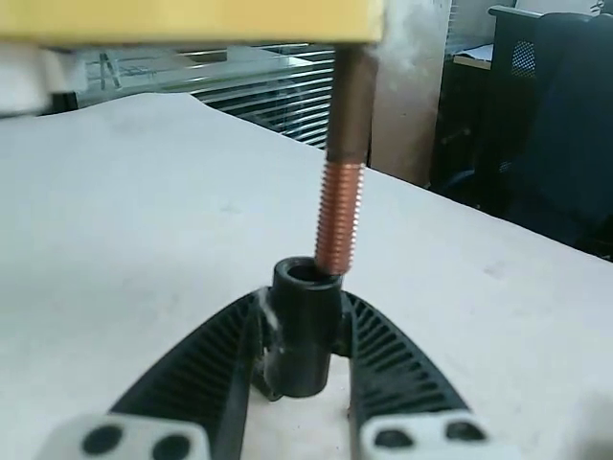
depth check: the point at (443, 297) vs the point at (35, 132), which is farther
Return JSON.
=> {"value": "point at (35, 132)"}
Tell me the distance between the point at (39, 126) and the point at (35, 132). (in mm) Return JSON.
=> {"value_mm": 24}
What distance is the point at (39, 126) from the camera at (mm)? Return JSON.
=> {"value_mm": 548}
